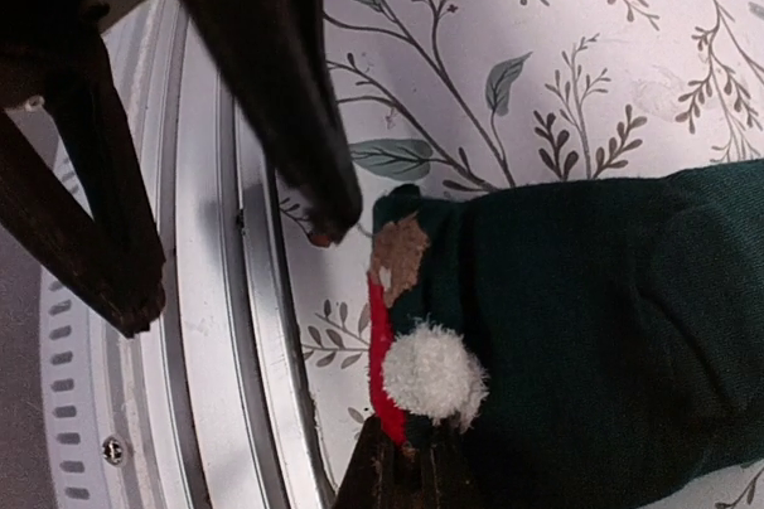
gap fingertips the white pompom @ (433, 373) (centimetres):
3
